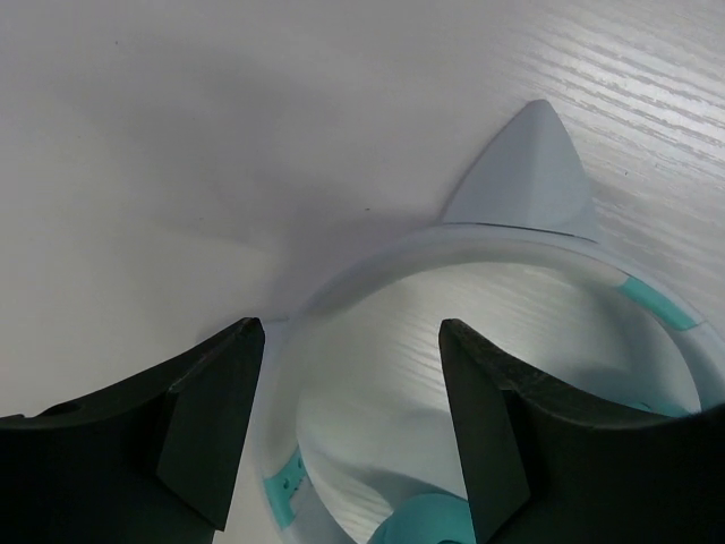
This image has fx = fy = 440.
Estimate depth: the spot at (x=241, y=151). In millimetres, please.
The camera is separated from the spot at (x=241, y=151) by 165 millimetres.
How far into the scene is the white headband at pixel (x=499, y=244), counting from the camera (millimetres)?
The estimated depth of the white headband at pixel (x=499, y=244) from the camera is 160 millimetres.
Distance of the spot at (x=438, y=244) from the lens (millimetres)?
From the viewpoint of this photo, the spot at (x=438, y=244) is 167 millimetres away.
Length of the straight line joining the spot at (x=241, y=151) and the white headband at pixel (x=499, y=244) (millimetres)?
Between the spot at (x=241, y=151) and the white headband at pixel (x=499, y=244), the distance is 101 millimetres.
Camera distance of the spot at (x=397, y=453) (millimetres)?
The spot at (x=397, y=453) lies at roughly 202 millimetres from the camera.
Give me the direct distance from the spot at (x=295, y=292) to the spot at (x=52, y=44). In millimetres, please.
The distance from the spot at (x=295, y=292) to the spot at (x=52, y=44) is 128 millimetres.
